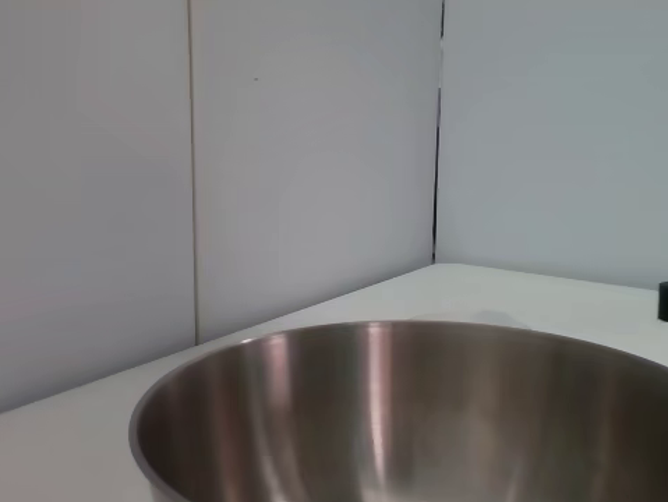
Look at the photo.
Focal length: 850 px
Operator: Roughly how much farther back than pixel (332, 391) is pixel (629, 142)? Roughly is fine.
Robot: Roughly 17 inches farther from the camera.
Operator: Pixel (301, 120) vs pixel (448, 161): is the first one farther from the camera? Reply YES or NO.
Robot: NO
Operator: Is pixel (159, 14) or pixel (274, 221) the nearer one?
Robot: Pixel (159, 14) is closest.
Operator: In the actual world, pixel (629, 142) is how far from pixel (274, 221)? Roughly is fine.
Robot: Approximately 14 inches.
Operator: What's the distance to pixel (28, 130) from the camera position? Roughly is fine.
Robot: Approximately 21 inches.
Operator: Estimate how far pixel (448, 161) lies from pixel (332, 391) in the physical scene. Roughly is fine.
Robot: roughly 24 inches
